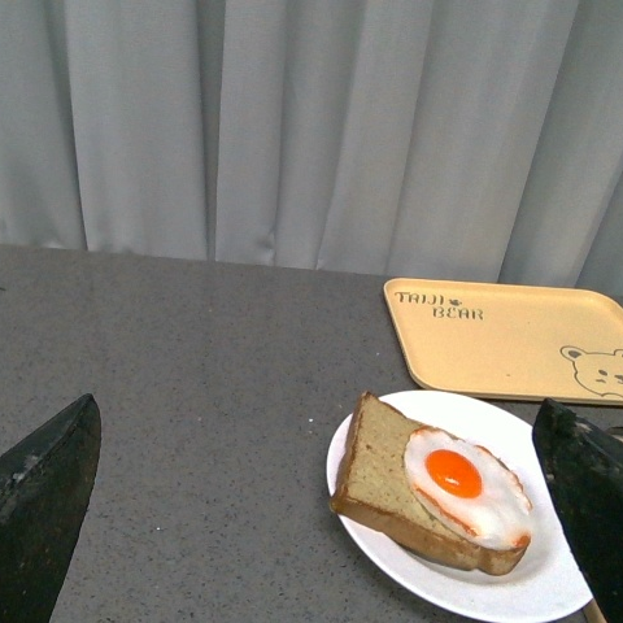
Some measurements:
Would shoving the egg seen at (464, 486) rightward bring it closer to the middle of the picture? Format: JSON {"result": "no"}
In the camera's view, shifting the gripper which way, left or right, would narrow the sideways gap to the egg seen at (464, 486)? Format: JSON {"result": "right"}
